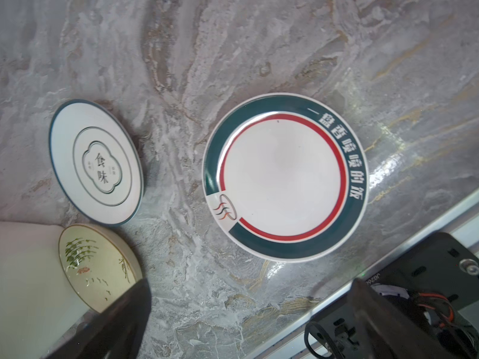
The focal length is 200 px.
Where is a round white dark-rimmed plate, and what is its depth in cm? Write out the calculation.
Pixel: (286, 172)
Opposite edges: (285, 93), (285, 261)
Span in pixels = 261 - 93 = 168 px
Real span ≈ 17.8 cm
Distance from the camera = focal length × real span / span in pixels = 200 × 17.8 / 168 = 21.2 cm
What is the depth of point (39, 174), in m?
0.374
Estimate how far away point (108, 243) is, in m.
0.309
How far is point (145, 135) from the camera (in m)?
0.279
